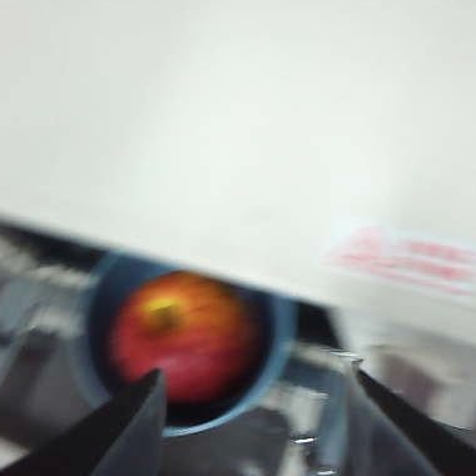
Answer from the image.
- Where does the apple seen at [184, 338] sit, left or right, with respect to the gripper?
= left
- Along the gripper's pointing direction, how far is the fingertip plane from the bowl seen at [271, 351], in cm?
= 15.0
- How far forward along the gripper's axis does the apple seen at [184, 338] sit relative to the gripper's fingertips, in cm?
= 15.0
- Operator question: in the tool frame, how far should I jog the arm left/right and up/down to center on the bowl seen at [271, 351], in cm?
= right: 0.6 and down: 7.5
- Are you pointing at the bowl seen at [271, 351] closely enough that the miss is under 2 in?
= No
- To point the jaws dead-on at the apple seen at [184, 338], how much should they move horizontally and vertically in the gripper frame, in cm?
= left: 3.9 and down: 6.7
